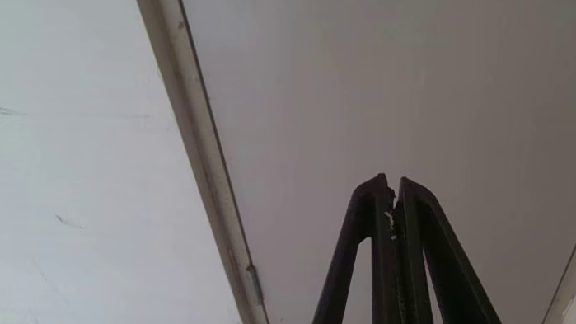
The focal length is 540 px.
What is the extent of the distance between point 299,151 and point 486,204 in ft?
0.873

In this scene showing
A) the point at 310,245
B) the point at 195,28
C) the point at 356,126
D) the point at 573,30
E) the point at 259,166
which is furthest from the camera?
the point at 310,245

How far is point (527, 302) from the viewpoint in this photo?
0.849 meters

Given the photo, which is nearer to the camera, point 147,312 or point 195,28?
point 195,28

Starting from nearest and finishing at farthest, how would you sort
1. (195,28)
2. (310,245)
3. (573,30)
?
(573,30) → (195,28) → (310,245)

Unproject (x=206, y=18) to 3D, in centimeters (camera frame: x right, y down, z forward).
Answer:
(-8.5, -15.3, 60.9)

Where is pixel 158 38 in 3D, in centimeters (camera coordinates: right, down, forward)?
(-13.7, -13.2, 61.8)

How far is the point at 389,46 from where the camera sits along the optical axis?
0.588 metres

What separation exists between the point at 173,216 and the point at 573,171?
55.0cm

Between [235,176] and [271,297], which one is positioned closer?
[235,176]

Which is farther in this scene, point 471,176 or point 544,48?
point 471,176

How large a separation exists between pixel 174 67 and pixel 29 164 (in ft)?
0.901

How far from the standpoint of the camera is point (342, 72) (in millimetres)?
621

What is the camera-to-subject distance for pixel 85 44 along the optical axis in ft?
2.055

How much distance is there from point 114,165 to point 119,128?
0.069 metres

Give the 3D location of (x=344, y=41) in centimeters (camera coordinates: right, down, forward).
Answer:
(6.2, -13.0, 59.5)

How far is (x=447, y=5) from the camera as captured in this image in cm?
54.7

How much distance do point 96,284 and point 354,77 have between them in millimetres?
611

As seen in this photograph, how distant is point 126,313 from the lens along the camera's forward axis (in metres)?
1.011

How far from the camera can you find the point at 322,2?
22.44 inches

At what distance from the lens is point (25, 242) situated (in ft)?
2.964

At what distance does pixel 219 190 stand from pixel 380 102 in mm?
277

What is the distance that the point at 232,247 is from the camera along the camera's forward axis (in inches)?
34.25
